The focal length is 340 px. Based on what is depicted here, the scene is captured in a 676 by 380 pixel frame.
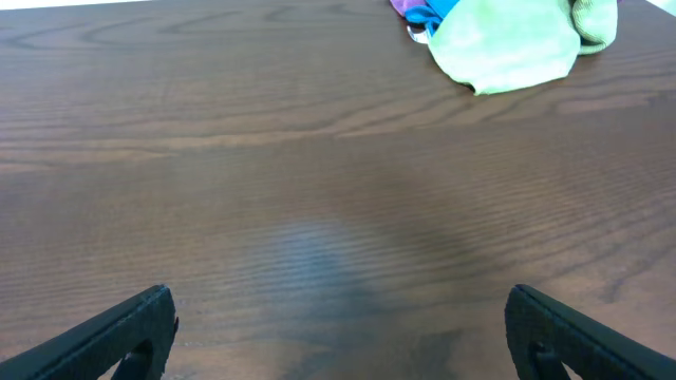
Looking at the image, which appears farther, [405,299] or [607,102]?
[607,102]

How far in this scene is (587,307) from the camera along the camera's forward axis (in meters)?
0.21

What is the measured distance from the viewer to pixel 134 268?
0.23m

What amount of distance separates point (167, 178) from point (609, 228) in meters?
0.35

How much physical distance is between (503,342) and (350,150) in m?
0.18

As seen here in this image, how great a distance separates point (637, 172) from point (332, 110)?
10.70 inches

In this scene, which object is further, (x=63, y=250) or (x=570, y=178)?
(x=570, y=178)

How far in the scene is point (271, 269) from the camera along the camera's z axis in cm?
23.4

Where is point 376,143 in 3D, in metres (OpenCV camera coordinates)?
(0.038, -0.041, 0.311)

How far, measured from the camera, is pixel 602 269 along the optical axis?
232mm

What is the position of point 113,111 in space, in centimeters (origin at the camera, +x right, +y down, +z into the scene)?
(-22.3, -7.8, 34.3)

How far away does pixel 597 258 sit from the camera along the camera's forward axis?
237 mm

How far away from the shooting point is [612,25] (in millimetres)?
386

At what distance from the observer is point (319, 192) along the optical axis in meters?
0.28

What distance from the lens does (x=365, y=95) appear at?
0.35 meters

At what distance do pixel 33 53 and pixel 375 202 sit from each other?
18.11 inches

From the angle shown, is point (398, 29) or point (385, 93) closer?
point (385, 93)

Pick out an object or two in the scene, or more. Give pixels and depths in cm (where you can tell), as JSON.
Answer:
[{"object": "crumpled lime-green cloth", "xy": [507, 48], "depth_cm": 38.2}, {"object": "bright blue cloth", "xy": [428, 13]}]
